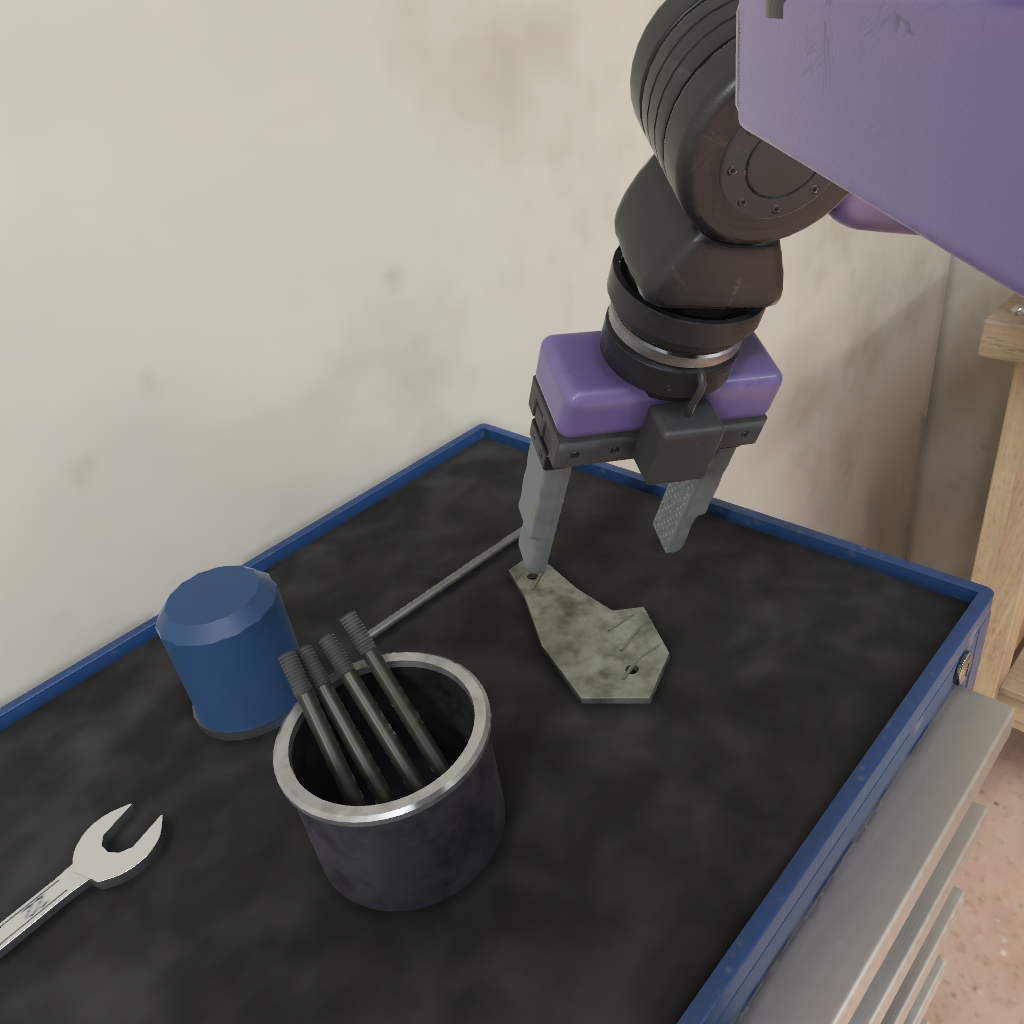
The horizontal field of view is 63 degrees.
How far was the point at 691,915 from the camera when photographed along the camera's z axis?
382mm

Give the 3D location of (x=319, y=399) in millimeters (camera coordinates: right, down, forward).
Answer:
(-154, -90, 667)

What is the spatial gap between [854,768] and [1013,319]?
0.845 meters

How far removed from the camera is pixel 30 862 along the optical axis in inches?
18.02

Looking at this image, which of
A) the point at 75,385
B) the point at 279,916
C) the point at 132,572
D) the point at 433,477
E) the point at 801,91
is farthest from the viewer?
the point at 433,477

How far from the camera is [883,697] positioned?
47.3cm

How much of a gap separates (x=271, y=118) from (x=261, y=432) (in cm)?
22.1

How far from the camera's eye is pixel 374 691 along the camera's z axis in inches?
17.80

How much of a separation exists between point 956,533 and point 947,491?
108 millimetres

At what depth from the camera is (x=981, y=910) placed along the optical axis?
4.307 ft

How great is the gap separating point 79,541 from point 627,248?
42.2cm

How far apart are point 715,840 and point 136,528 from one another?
433mm

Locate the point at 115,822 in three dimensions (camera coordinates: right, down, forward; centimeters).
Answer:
(-22.1, 17.3, 46.5)

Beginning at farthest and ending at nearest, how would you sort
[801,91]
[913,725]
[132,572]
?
[132,572] > [913,725] > [801,91]

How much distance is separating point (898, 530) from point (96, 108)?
72.86 inches

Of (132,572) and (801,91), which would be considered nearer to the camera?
(801,91)

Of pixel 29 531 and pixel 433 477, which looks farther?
pixel 433 477

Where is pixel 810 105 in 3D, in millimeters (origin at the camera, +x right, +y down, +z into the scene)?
(39, -53, 109)

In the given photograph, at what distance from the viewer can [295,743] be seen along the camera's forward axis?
1.363 feet

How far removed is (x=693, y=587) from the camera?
0.575m

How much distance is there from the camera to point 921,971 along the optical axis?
0.555 meters

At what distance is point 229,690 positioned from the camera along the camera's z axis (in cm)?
49.3
